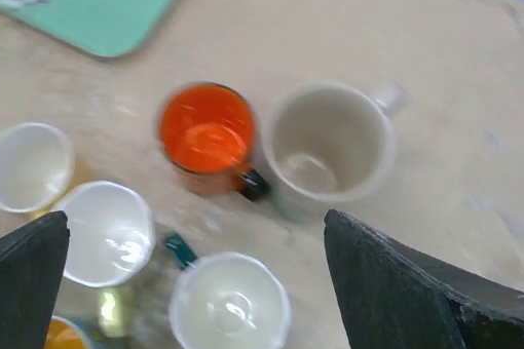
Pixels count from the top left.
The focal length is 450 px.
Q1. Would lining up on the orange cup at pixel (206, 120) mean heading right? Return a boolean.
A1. true

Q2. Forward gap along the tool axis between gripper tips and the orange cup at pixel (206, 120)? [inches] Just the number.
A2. 10.6

